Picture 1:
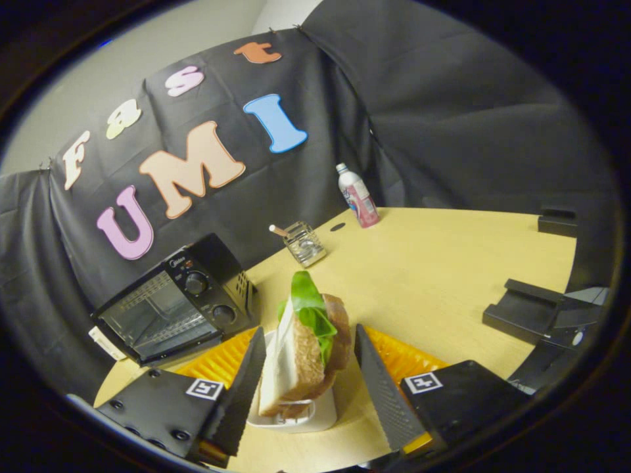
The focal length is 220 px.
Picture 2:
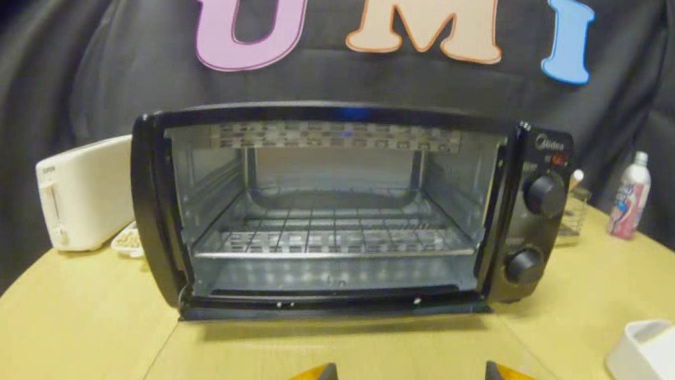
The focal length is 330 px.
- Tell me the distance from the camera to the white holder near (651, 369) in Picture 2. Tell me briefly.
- Approximately 10.9 cm.
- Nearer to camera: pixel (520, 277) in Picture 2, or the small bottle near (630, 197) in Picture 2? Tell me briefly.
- The closer one is pixel (520, 277) in Picture 2.
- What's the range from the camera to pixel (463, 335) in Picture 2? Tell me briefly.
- I'd estimate 24.6 cm.
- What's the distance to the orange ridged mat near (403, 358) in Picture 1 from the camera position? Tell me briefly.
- About 9.0 cm.
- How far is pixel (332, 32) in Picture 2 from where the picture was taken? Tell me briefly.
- I'd say 64.0 cm.
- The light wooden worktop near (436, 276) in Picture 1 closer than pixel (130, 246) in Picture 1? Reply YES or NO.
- YES.
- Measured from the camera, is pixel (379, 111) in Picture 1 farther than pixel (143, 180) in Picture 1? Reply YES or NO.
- YES.
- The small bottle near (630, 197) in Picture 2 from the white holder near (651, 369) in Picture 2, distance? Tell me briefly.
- I'd say 48.3 cm.
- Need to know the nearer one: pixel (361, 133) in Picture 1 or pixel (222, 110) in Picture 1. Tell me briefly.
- Pixel (222, 110) in Picture 1 is closer.
